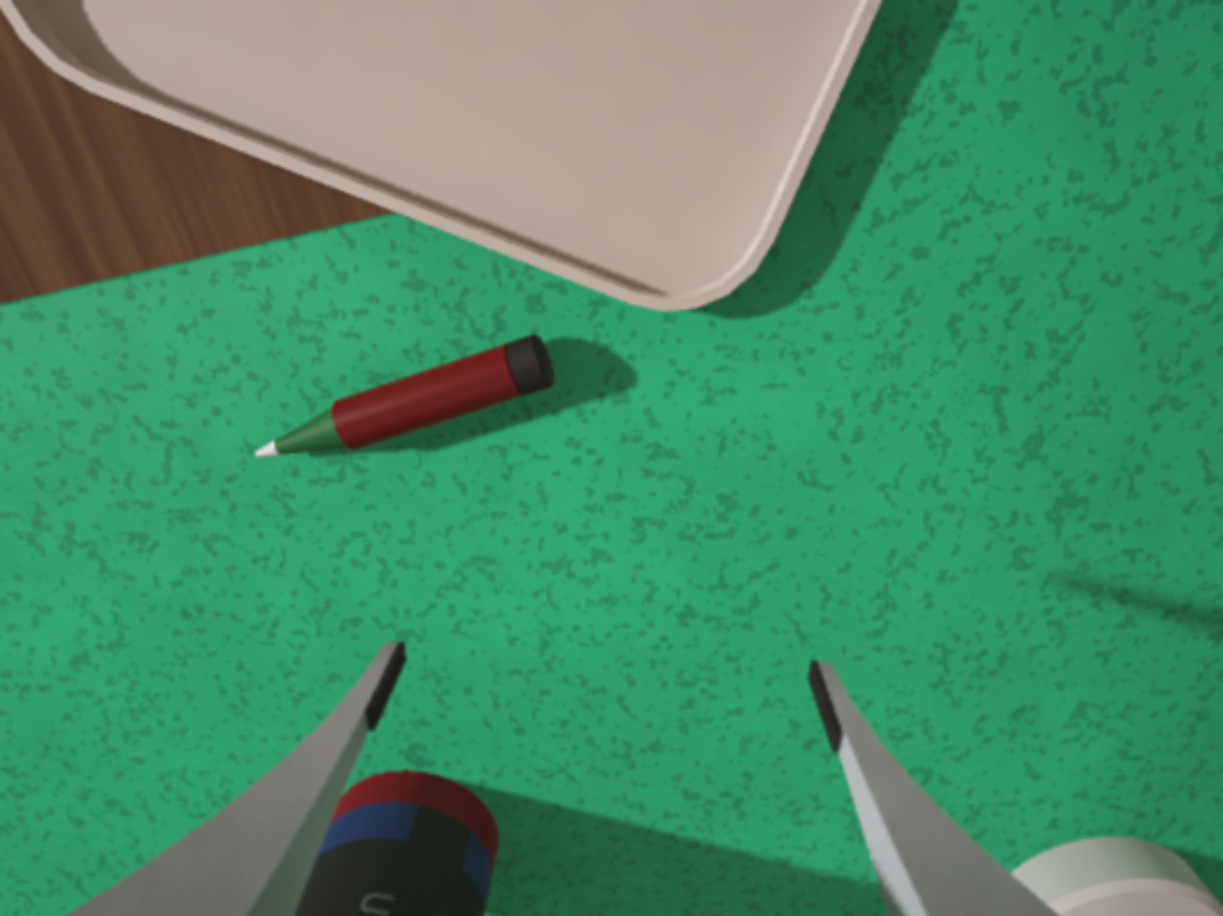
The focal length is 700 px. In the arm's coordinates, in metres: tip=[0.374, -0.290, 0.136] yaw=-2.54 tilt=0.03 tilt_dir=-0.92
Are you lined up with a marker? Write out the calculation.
Marker: at (424, 398)
Where the gripper would land: (617, 452)
Gap right in the picture: about -0.058 m
Gap up in the picture: about 0.020 m
Picture right, in the arm's axes = (cos(yaw), sin(yaw)) = (cos(-2.54), sin(-2.54)) = (-0.824, -0.566)
Picture up, in the arm's axes = (-sin(yaw), cos(yaw)) = (0.566, -0.824)
Move = gap right * picture right + gap up * picture up = -0.058 * (-0.824, -0.566) + 0.020 * (0.566, -0.824) = (0.059, 0.016) m
Goal = tip + move = (0.374, -0.290) + (0.059, 0.016) = (0.433, -0.274) m
Distance to move = sqrt(0.059^2 + 0.016^2) = 0.061 m
Lined up (within 0.02 m)? 0.061 >= 0.02, so no
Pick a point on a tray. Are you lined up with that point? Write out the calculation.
Tray: at (480, 45)
Where the gripper would land: (617, 452)
Gap right in the picture: about -0.041 m
Gap up in the picture: about 0.114 m
Picture right, in the arm's axes = (cos(yaw), sin(yaw)) = (cos(-2.54), sin(-2.54)) = (-0.824, -0.566)
Picture up, in the arm's axes = (-sin(yaw), cos(yaw)) = (0.566, -0.824)
Move = gap right * picture right + gap up * picture up = -0.041 * (-0.824, -0.566) + 0.114 * (0.566, -0.824) = (0.098, -0.071) m
Goal = tip + move = (0.374, -0.290) + (0.098, -0.071) = (0.472, -0.361) m
Distance to move = sqrt(0.098^2 + (-0.071)^2) = 0.121 m
Lined up (within 0.02 m)? 0.121 >= 0.02, so no
